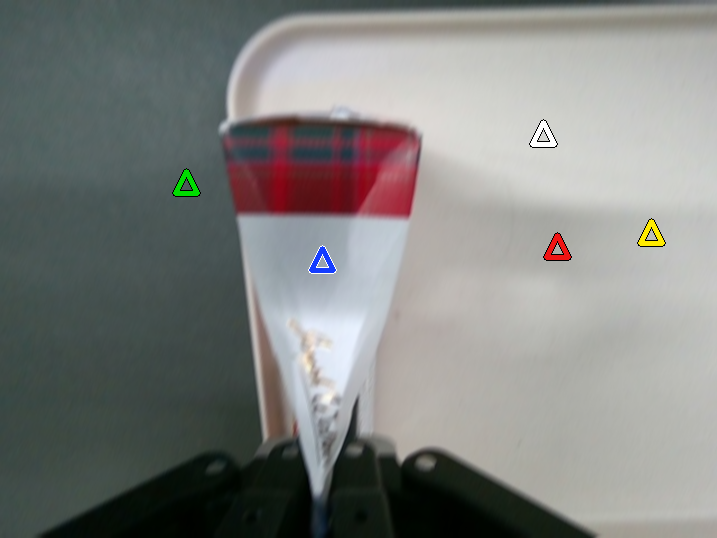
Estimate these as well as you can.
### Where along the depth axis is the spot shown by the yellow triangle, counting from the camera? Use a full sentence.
The z-distance from the camera to the spot shown by the yellow triangle is 0.201 meters.

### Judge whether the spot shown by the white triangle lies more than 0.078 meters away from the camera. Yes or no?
yes

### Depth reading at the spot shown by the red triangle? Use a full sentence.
The distance between the lens and the spot shown by the red triangle is 0.202 meters.

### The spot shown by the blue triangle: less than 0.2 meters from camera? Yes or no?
yes

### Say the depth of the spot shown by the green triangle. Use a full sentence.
The spot shown by the green triangle appears at a camera distance of 0.196 meters.

